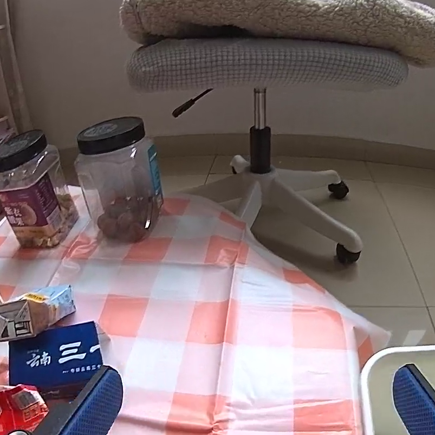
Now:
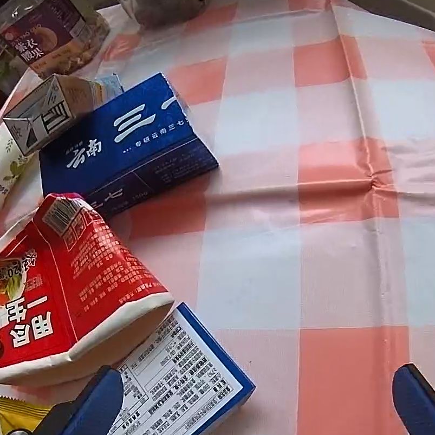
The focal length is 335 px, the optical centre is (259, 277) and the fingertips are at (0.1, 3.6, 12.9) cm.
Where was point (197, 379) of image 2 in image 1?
out of view
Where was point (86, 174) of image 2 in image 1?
[38, 374]
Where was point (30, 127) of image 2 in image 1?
[5, 325]
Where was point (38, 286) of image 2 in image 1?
out of view
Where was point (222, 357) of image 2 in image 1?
out of view
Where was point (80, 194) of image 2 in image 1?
[35, 386]
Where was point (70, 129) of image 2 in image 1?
[31, 338]
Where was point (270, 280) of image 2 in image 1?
out of view
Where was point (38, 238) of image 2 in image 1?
[5, 403]
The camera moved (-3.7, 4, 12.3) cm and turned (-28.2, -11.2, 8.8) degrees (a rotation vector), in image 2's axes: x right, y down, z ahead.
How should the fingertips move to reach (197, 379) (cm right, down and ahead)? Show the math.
Match in image 1: out of view, so can't triangulate
Estimated depth ≈ 14.8 cm
Right of the camera ≈ -2.9 cm
Down from the camera ≈ 4.7 cm
From the fingertips = (right, down, depth) - fingertips = (-2.9, 4.7, 14.8) - (0.1, 3.6, 12.9) = (-3.0, 1.1, 1.9) cm
If I closed now, would that point be between the fingertips? no
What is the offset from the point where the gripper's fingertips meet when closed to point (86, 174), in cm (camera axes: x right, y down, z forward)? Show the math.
Match in image 1: (38, 374)
Lens distortion: too large to triangulate
Estimated depth ≈ 17.3 cm
Right of the camera ≈ -10.3 cm
Down from the camera ≈ -6.1 cm
From the fingertips = (right, down, depth) - fingertips = (-10.3, -6.1, 17.3) - (0.1, 3.6, 12.9) = (-10.4, -9.7, 4.4) cm
If I closed now, would that point be between the fingertips? no
